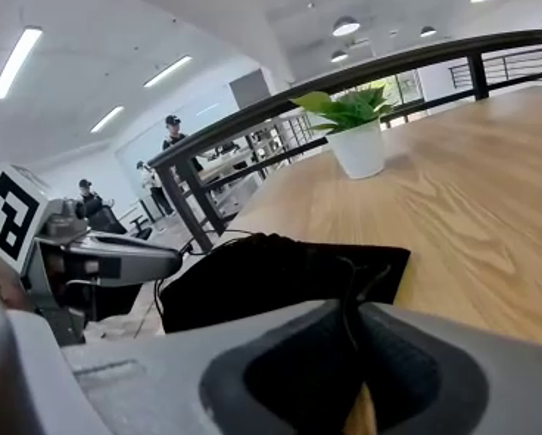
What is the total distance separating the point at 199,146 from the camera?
3.302ft

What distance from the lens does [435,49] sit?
22.36 inches

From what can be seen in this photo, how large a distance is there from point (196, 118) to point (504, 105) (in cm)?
572.3

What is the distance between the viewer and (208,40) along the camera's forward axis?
3935mm

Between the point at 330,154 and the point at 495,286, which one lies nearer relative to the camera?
the point at 495,286

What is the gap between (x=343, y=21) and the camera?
2.854 metres

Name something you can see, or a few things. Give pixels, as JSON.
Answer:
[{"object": "bag", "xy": [267, 270]}]

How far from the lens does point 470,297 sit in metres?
0.109

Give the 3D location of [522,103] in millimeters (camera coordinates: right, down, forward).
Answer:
(682, -316, 311)

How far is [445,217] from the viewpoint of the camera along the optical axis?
18.3 centimetres

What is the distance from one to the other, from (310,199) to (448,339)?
1.198 feet

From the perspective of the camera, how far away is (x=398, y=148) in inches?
17.37

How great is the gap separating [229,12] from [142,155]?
167.87 inches

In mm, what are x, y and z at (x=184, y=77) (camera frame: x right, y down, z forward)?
(-2114, -3016, 4586)

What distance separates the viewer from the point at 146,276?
20.2cm

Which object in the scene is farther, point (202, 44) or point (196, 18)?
point (202, 44)

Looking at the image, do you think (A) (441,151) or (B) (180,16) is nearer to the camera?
(A) (441,151)

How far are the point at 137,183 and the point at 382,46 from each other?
7286mm
